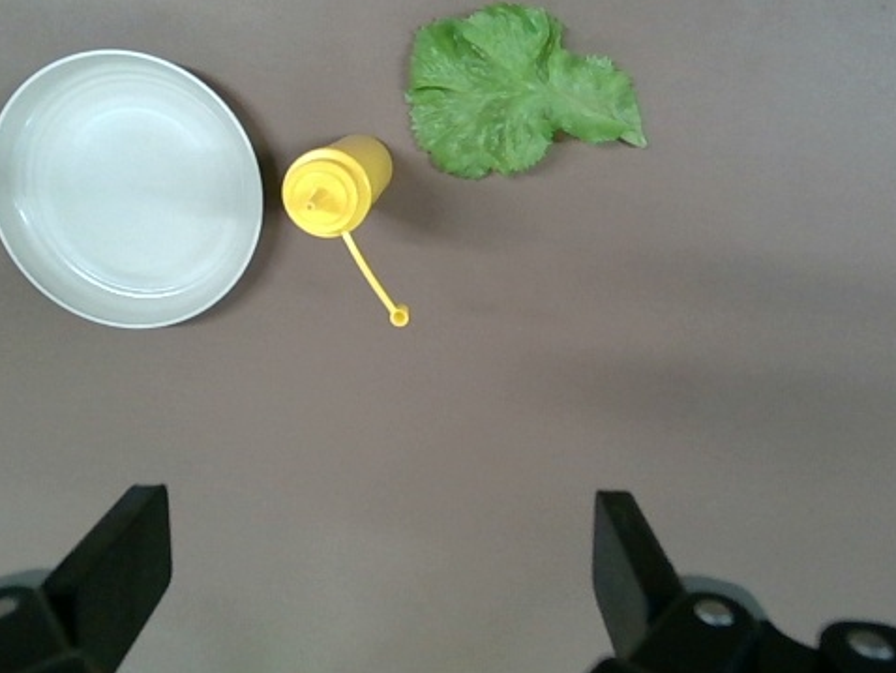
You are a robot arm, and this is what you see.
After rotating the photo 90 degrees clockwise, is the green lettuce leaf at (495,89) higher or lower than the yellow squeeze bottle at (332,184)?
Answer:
lower
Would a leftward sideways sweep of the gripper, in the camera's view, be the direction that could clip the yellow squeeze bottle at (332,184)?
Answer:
yes
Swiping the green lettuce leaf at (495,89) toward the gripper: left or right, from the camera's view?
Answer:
left
